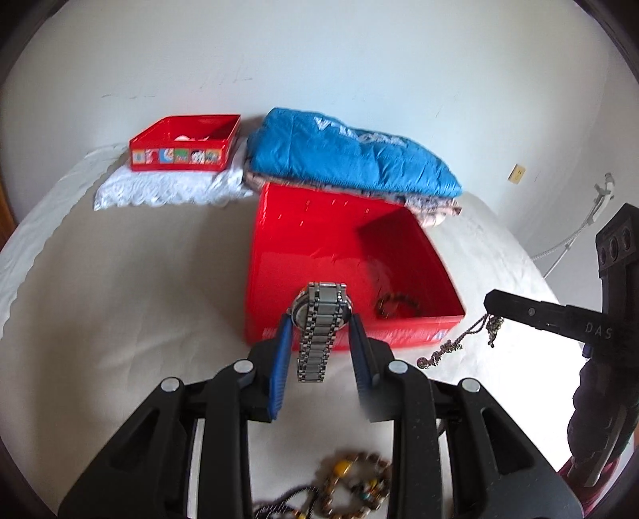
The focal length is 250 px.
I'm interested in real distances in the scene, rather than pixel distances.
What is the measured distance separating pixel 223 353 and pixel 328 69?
678mm

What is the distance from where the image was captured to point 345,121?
621mm

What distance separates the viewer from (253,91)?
52.0 centimetres

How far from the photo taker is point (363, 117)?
24.30 inches

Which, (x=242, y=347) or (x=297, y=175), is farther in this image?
(x=297, y=175)

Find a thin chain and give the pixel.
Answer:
(459,339)

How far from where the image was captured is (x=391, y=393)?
70 millimetres

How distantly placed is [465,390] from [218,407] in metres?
0.08

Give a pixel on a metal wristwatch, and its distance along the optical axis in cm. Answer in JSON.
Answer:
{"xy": [319, 319], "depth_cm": 11.6}

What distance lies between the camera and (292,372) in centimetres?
23.2

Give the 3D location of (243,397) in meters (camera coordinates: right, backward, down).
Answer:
(-0.025, -0.068, 0.043)

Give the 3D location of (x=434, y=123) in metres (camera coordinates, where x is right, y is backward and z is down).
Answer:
(0.368, -0.641, -0.450)

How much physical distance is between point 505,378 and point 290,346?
0.37 meters

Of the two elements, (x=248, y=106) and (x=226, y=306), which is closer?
(x=226, y=306)

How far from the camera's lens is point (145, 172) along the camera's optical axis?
36.8 centimetres

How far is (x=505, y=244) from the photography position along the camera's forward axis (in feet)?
1.93

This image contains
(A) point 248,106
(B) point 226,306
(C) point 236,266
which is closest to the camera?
(B) point 226,306

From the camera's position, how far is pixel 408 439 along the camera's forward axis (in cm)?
4.8

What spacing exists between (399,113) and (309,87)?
0.28 metres
